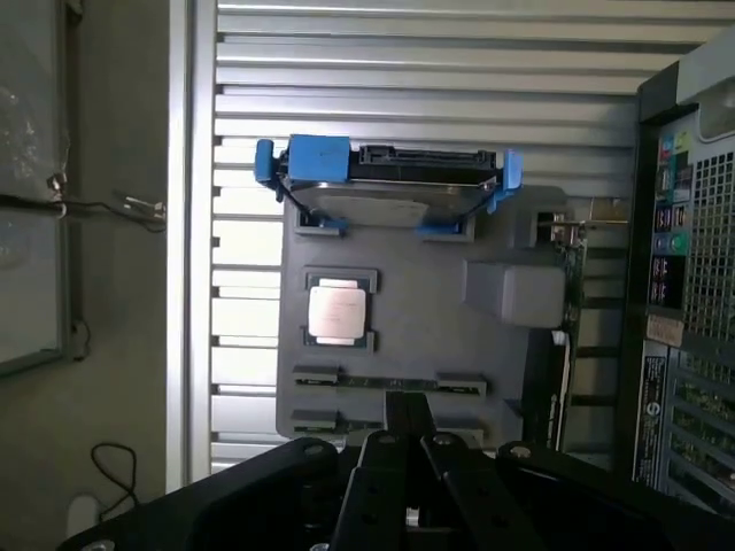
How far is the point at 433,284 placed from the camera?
349 mm

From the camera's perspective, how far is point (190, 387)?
14.61 inches

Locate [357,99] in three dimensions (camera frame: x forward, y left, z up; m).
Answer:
(0.354, 0.007, 0.143)

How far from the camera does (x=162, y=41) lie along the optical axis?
1.185 metres

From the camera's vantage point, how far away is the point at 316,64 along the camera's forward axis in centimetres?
35.4

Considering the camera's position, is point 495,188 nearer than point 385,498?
No

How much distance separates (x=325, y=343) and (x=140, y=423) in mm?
1142

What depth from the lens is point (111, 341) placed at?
1.235 metres

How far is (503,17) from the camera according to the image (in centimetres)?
35.0

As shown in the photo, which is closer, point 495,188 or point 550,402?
point 495,188

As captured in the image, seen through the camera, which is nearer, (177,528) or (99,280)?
(177,528)

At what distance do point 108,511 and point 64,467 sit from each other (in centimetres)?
17.5

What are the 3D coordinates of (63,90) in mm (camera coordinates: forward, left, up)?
(1126, 763, 481)

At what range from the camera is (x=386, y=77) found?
1.159ft

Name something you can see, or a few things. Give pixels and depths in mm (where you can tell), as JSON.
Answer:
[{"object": "ram", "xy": [388, 382], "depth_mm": 352}, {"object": "processor chip", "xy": [337, 309], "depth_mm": 338}, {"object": "grey holder", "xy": [436, 344], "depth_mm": 351}, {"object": "cable", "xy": [116, 471]}]

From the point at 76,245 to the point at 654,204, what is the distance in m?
1.344

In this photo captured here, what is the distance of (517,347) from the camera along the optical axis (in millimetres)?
349

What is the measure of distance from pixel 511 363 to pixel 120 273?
1.175 metres
